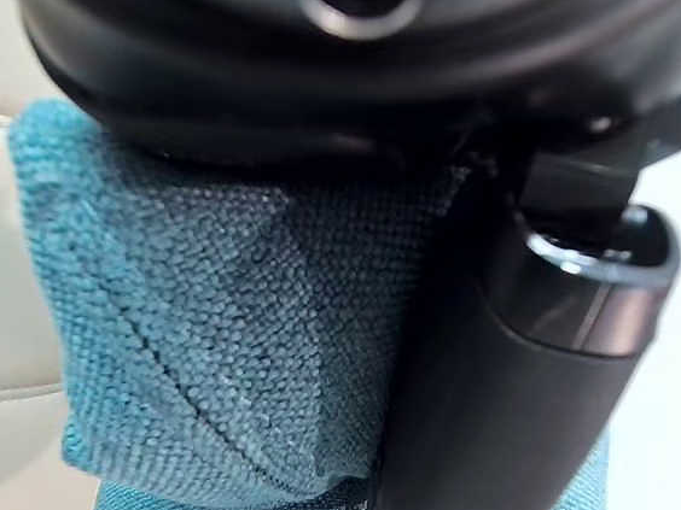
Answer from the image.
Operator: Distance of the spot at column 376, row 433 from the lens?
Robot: about 6.5 cm
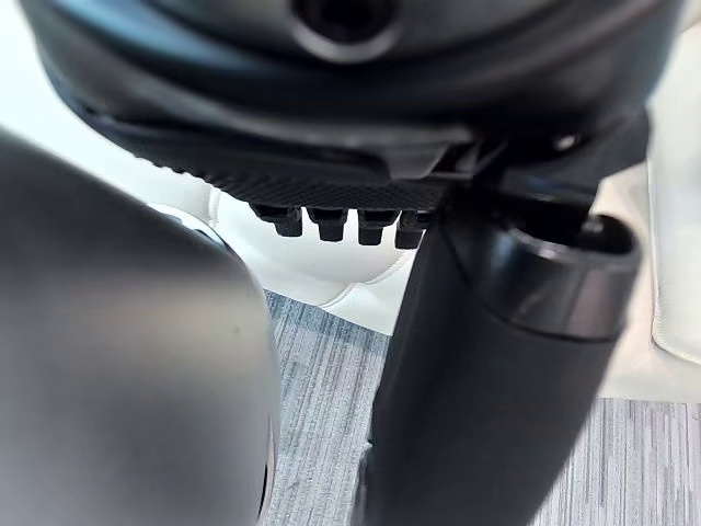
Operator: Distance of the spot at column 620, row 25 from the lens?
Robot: about 3.7 cm
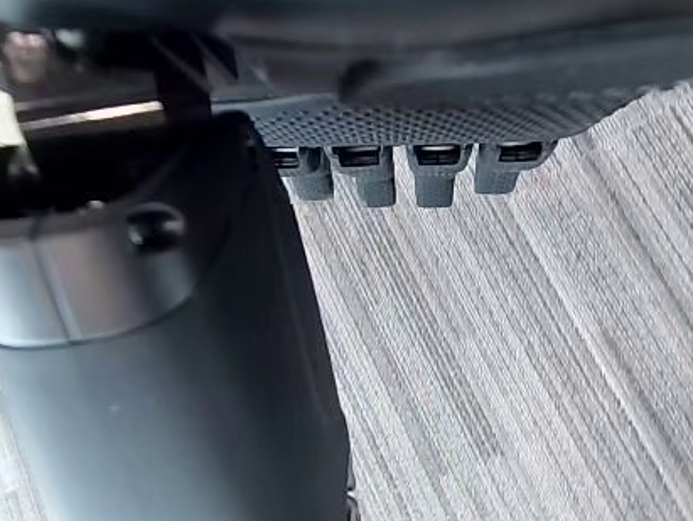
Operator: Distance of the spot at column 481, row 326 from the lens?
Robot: about 58.1 cm
